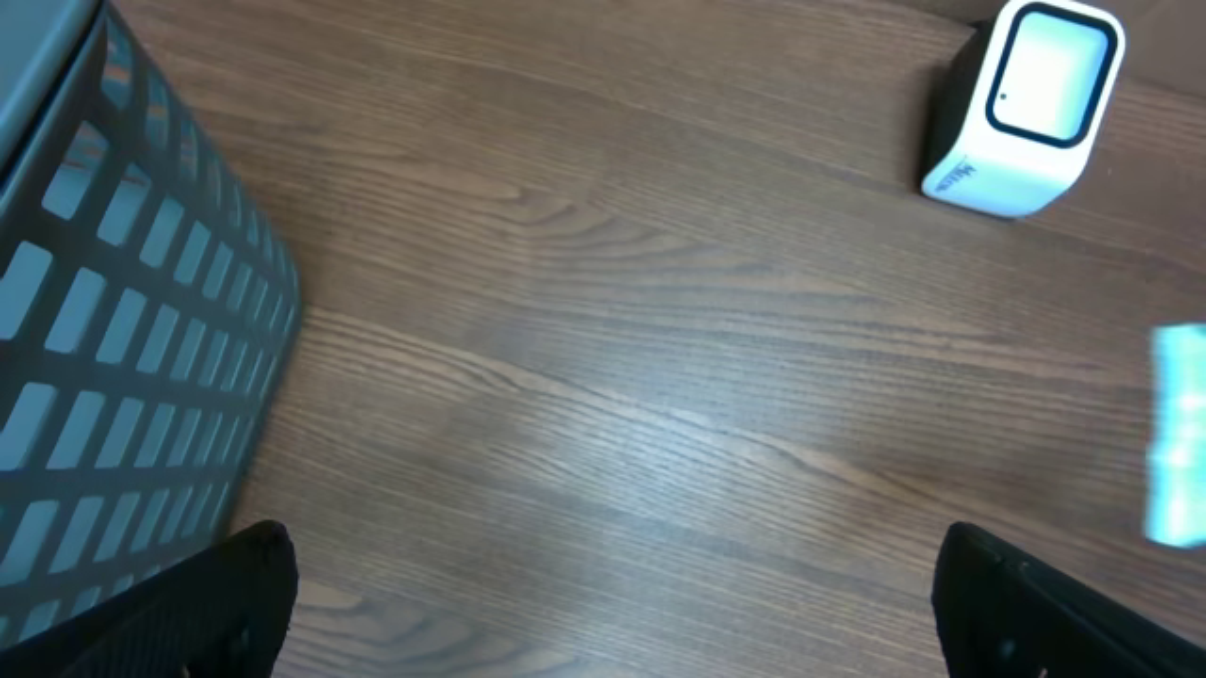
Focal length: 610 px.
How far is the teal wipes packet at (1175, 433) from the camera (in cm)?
44.2
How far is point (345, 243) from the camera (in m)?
0.410
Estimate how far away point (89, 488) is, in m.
0.218
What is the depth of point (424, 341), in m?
0.401
